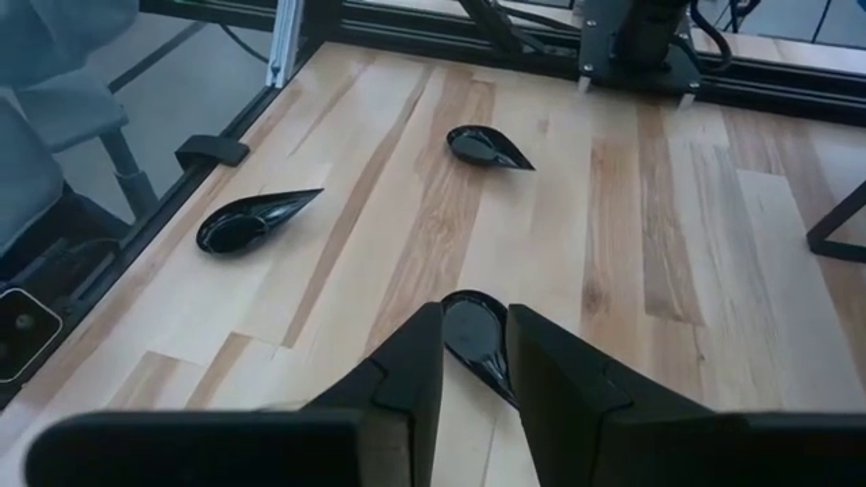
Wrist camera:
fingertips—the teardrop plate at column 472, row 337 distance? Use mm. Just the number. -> 173
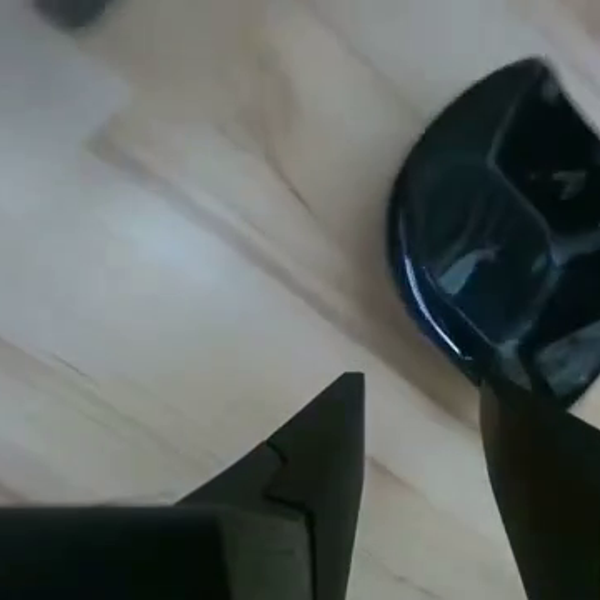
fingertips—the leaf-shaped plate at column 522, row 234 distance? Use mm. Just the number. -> 68
